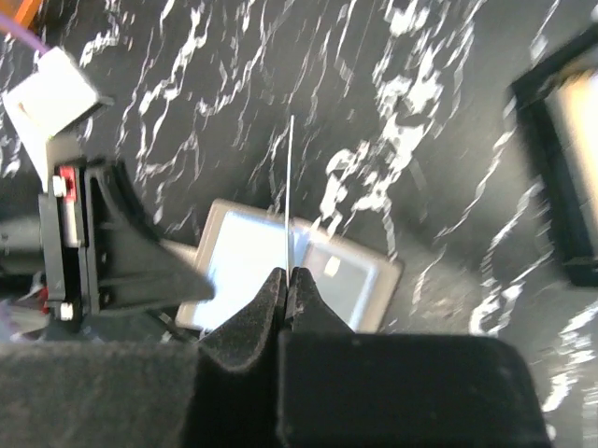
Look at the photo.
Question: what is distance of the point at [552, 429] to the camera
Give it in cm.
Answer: 24.6 cm.

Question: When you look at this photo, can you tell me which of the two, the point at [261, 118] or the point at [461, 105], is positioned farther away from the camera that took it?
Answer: The point at [261, 118].

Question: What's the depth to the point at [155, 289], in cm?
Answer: 29.3 cm.

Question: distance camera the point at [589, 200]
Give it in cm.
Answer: 21.8 cm.

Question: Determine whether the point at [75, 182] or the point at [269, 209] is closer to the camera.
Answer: The point at [75, 182].

